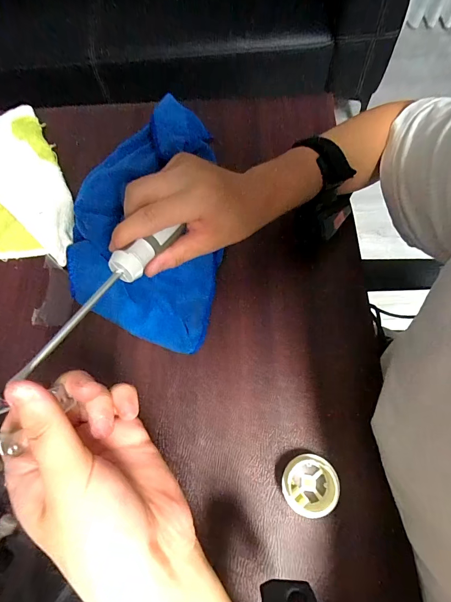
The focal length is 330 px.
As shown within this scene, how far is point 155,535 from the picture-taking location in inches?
6.14

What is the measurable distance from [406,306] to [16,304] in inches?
24.04

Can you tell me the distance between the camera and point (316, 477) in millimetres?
297

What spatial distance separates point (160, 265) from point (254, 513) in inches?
9.27

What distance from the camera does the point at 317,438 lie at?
12.39 inches

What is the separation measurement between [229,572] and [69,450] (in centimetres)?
22.0

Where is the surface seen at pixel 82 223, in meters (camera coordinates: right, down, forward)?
(-0.159, -0.087, 0.366)

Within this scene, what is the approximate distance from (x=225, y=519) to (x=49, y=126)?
543mm

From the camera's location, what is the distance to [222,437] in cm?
31.7

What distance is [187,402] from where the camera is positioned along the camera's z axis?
0.33m

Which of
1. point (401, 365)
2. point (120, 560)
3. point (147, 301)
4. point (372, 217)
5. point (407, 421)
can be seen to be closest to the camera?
point (120, 560)

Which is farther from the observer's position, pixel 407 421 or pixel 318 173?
pixel 318 173

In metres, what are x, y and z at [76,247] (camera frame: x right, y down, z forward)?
(-0.164, -0.059, 0.361)

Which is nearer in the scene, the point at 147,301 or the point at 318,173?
the point at 318,173

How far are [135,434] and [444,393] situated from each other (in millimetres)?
199

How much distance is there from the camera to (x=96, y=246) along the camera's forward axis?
13.96 inches

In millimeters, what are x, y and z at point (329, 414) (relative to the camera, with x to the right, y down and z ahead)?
(106, 116, 335)

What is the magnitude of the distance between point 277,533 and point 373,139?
395 mm

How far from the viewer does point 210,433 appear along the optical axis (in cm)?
32.0

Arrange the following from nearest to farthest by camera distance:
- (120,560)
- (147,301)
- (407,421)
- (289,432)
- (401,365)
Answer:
(120,560) → (407,421) → (401,365) → (289,432) → (147,301)

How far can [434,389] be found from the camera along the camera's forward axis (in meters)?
0.23

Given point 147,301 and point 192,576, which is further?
point 147,301

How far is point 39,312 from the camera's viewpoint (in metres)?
0.37
